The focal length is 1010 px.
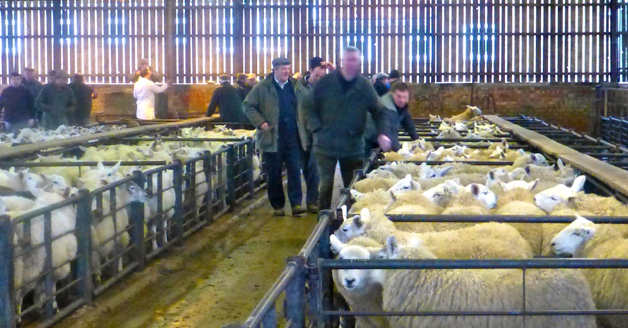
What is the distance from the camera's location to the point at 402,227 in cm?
600

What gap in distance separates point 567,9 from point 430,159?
17.5m

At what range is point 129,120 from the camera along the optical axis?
60.4 ft

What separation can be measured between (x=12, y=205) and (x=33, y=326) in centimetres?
106

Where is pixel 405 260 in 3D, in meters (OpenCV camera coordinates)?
(0.36, 0.38, 4.00)

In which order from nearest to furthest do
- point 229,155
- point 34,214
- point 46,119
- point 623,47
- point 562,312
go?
point 562,312, point 34,214, point 229,155, point 46,119, point 623,47

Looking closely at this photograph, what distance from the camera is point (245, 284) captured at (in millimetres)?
8251

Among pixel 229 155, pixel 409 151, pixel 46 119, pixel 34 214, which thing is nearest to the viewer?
pixel 34 214

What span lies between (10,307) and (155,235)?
10.4ft

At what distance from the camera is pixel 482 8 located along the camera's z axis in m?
26.0

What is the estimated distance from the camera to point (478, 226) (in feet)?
18.0

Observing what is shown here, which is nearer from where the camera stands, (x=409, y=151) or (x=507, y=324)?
(x=507, y=324)

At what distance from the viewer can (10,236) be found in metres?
5.90

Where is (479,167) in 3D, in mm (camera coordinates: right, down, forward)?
(1483, 32, 9060)

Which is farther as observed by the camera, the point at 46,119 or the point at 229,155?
the point at 46,119

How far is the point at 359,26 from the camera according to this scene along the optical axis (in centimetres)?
2607

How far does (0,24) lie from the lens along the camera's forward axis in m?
26.2

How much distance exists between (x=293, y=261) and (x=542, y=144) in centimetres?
734

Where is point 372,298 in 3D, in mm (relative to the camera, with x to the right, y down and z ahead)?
(289, 663, 4974)

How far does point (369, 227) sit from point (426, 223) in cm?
71

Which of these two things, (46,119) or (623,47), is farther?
(623,47)

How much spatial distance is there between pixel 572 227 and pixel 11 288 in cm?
326

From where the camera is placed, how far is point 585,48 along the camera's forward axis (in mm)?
26137
